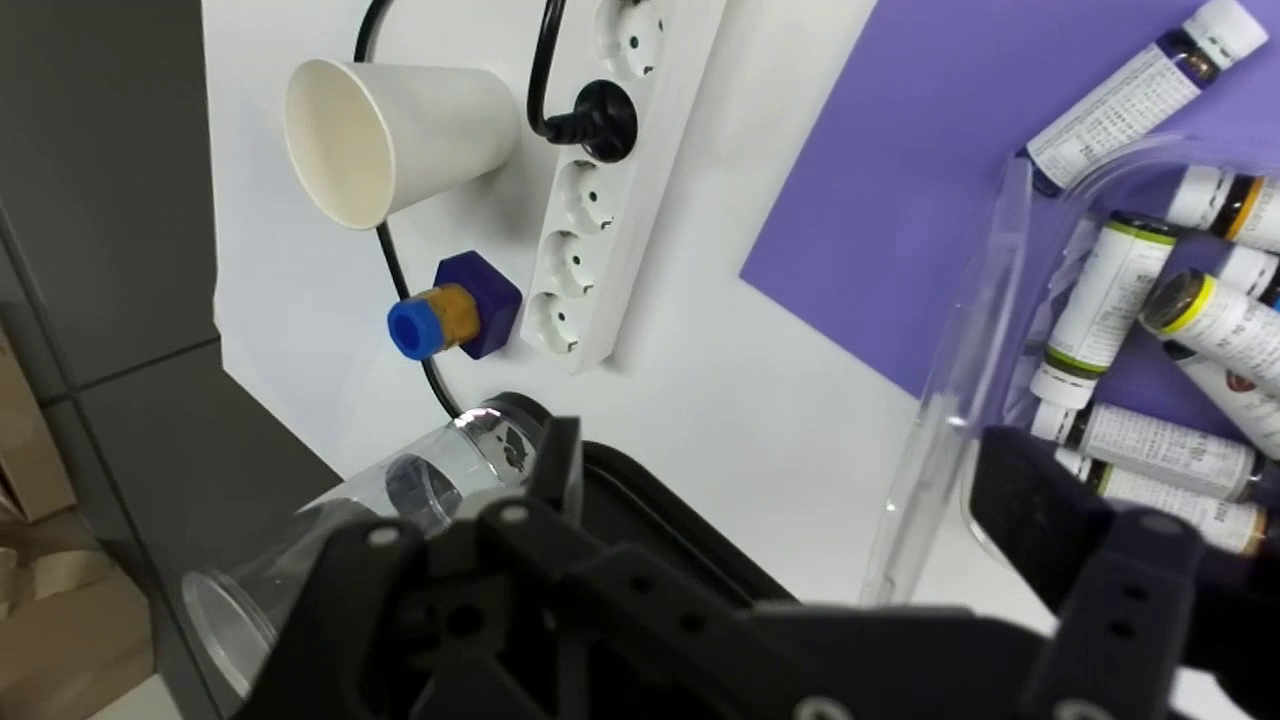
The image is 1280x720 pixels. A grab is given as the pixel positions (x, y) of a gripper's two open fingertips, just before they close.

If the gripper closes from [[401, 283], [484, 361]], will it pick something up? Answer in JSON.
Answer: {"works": true}

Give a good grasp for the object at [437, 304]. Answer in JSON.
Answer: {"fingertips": [[422, 276], [463, 358]]}

